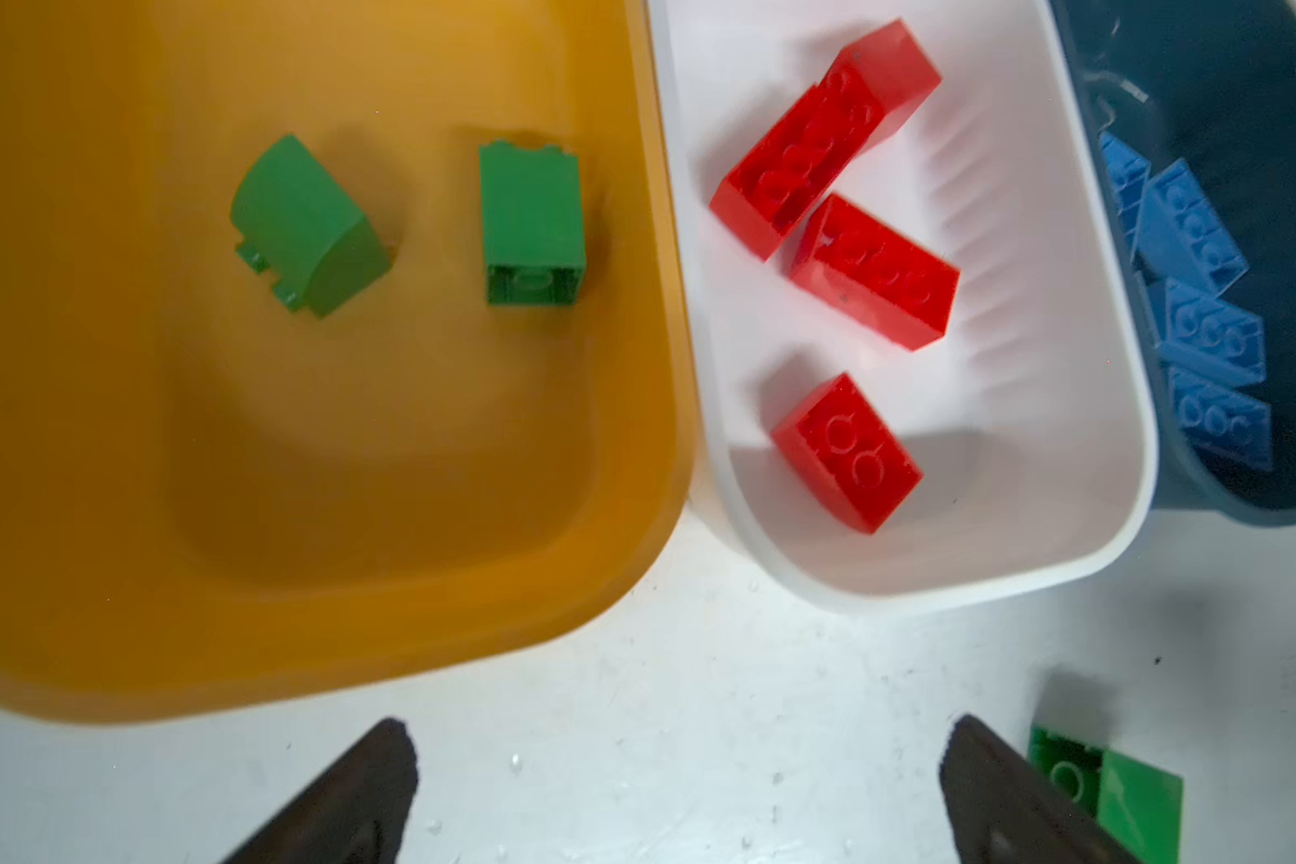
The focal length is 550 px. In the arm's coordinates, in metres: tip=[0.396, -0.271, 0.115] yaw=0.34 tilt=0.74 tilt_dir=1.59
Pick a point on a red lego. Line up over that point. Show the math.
Red lego: at (833, 436)
Going straight down, the gripper lands at: (586, 655)
Error right in the image ≈ 0.087 m
Error up in the image ≈ 0.071 m
Image right, in the arm's axes = (cos(yaw), sin(yaw)) = (cos(0.34), sin(0.34)) = (0.943, 0.333)
Image up, in the arm's axes = (-sin(yaw), cos(yaw)) = (-0.333, 0.943)
Move = error right × image right + error up × image up = 0.087 × (0.943, 0.333) + 0.071 × (-0.333, 0.943) = (0.058, 0.096) m
Goal = tip + move = (0.396, -0.271) + (0.058, 0.096) = (0.454, -0.175) m
Distance to move = √(0.058² + 0.096²) = 0.112 m
Lined up before the move (within 0.02 m)? 0.112 ≥ 0.02, so no
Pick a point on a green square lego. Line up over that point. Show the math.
Green square lego: at (1117, 789)
Going straight down, the gripper lands at: (586, 655)
Error right in the image ≈ 0.188 m
Error up in the image ≈ -0.046 m
Image right, in the arm's axes = (cos(yaw), sin(yaw)) = (cos(0.34), sin(0.34)) = (0.943, 0.333)
Image up, in the arm's axes = (-sin(yaw), cos(yaw)) = (-0.333, 0.943)
Move = error right × image right + error up × image up = 0.188 × (0.943, 0.333) + (-0.046) × (-0.333, 0.943) = (0.193, 0.019) m
Goal = tip + move = (0.396, -0.271) + (0.193, 0.019) = (0.589, -0.252) m
Distance to move = √(0.193² + 0.019²) = 0.194 m
Lined up before the move (within 0.02 m)? 0.194 ≥ 0.02, so no
